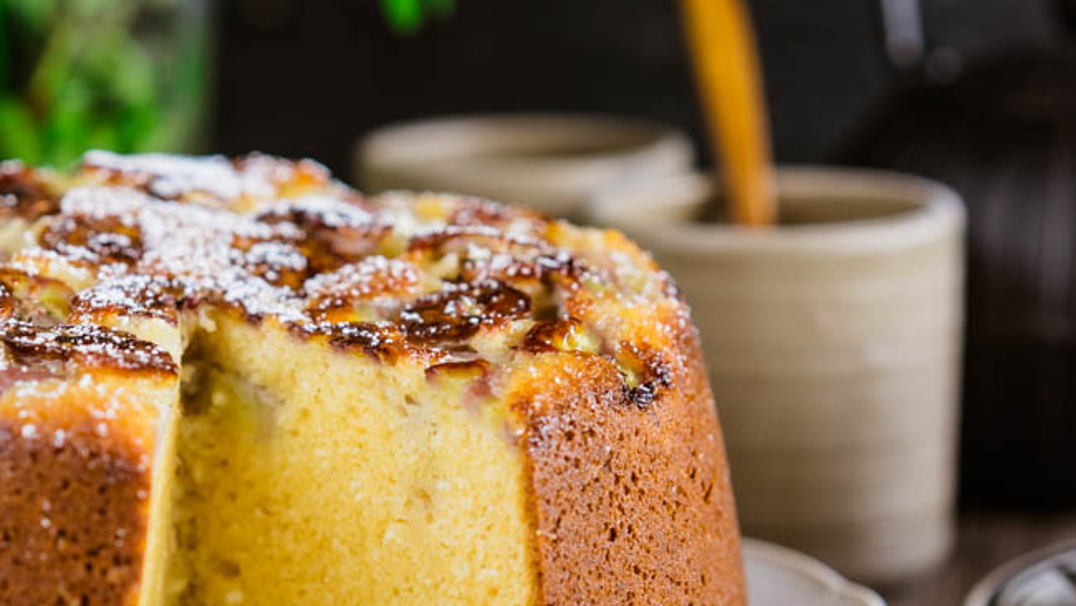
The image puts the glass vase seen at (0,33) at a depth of 77.1 cm.
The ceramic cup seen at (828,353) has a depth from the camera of 74.1 cm.
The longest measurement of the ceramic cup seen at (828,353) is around 9.8 cm.
